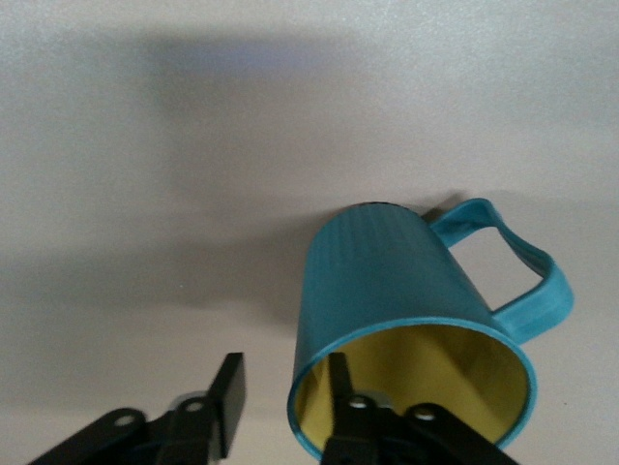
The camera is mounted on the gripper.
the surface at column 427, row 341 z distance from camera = 0.184 metres
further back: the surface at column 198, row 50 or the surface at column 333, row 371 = the surface at column 198, row 50
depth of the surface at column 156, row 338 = 0.242 metres
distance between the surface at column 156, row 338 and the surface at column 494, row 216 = 0.212 metres
